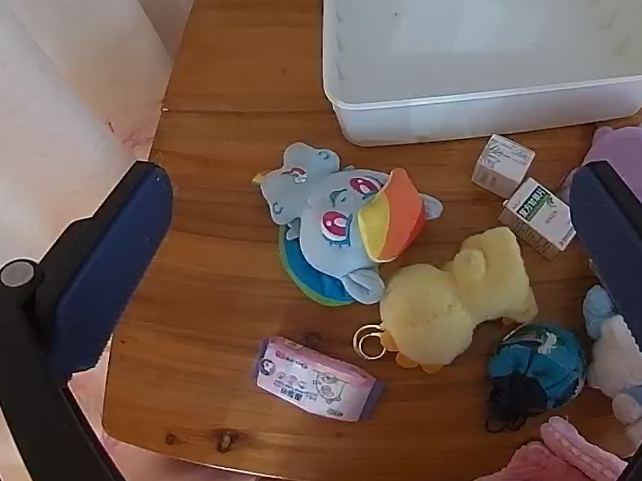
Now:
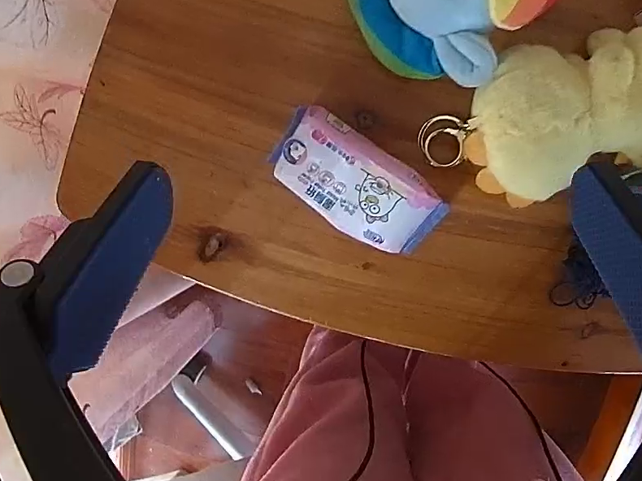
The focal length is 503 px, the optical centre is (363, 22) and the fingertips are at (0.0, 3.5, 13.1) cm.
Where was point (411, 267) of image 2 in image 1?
[370, 429]
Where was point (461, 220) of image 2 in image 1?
[397, 390]
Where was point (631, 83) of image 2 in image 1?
[485, 272]
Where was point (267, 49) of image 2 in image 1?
[234, 304]
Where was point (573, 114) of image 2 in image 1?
[445, 305]
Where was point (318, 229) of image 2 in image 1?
[295, 416]
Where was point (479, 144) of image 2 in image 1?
[389, 338]
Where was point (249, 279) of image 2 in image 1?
[255, 459]
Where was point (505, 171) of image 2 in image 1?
[412, 351]
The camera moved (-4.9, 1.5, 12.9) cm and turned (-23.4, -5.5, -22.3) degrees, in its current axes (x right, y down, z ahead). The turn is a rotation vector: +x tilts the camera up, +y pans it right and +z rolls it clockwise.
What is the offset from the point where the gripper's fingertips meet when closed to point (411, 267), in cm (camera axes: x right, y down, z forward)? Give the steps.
Same point in image 1: (370, 429)
Lens distortion: too large to triangulate
Depth by eye ~ 22.8 cm
Right of the camera ~ 2.4 cm
Down from the camera ~ 12.2 cm
From the fingertips = (right, down, depth) - fingertips = (2.4, 12.2, 22.8) - (0.0, 3.5, 13.1) = (2.4, 8.7, 9.7) cm
Between the fingers? no
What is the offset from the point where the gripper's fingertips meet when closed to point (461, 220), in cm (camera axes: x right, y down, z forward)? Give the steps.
Same point in image 1: (397, 390)
Lens distortion: too large to triangulate
Depth by eye ~ 23.6 cm
Right of the camera ~ 4.9 cm
Down from the camera ~ 10.0 cm
From the fingertips = (right, down, depth) - fingertips = (4.9, 10.0, 23.6) - (0.0, 3.5, 13.1) = (4.9, 6.5, 10.5) cm
Between the fingers? no
